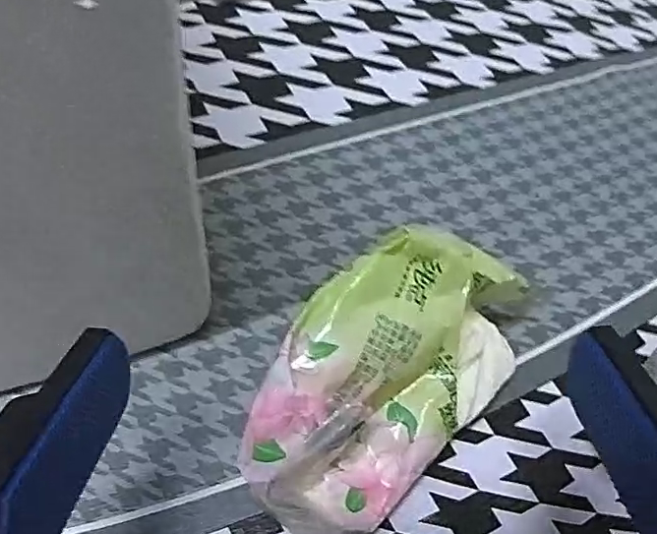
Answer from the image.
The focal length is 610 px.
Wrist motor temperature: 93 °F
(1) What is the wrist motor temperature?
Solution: The wrist motor temperature is 93 °F.
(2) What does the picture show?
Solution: A crumpled green and pink floral plastic tissue pack lies on a black, white and grey houndstooth-patterned surface, between two dark blue gripper fingers and beside a plain grey object.
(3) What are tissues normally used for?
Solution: They are normally used for wiping hands, faces or small spills.
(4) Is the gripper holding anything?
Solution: No, the gripper is open and isn't holding anything.
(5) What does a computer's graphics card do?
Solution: It processes and renders the images shown on the screen.
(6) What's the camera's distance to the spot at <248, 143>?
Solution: 21.9 centimeters
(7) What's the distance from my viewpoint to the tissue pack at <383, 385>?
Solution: 13.5 centimeters
